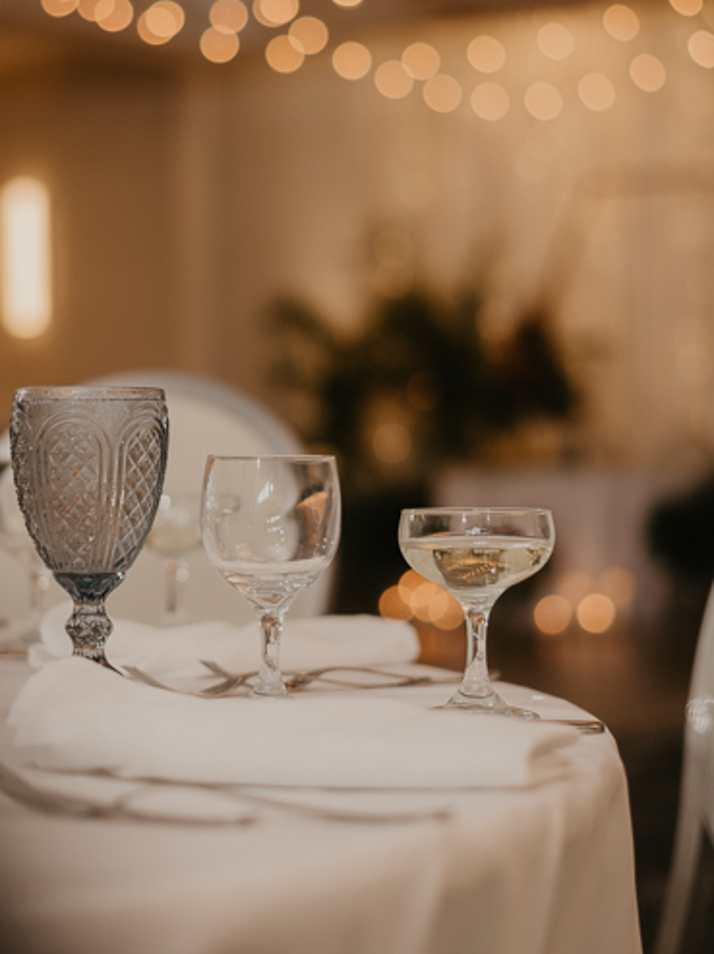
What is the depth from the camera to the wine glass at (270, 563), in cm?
89.9
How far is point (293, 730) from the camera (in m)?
0.722
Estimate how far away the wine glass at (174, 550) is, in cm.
121.2
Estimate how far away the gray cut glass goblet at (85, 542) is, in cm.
91.6
